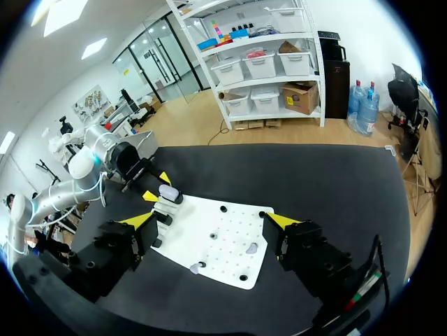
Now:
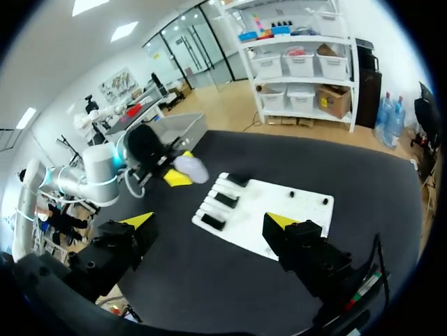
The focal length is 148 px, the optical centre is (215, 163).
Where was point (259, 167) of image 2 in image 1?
[196, 181]
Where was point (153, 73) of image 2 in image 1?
[123, 90]
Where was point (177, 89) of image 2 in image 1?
[147, 104]
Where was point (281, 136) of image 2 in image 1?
[223, 146]
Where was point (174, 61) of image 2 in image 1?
[144, 75]
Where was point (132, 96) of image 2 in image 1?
[104, 114]
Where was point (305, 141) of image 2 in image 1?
[247, 147]
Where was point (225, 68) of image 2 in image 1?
[193, 78]
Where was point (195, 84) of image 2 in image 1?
[165, 96]
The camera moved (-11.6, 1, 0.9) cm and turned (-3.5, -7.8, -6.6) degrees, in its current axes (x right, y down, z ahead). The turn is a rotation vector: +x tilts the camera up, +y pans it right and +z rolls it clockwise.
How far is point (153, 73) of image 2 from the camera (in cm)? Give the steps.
Same point in image 1: (123, 90)
Lens distortion: too large to triangulate
Depth ≈ 308.6 cm
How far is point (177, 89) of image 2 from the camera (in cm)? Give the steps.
Same point in image 1: (147, 104)
Lens distortion: too large to triangulate
Depth ≈ 363.8 cm
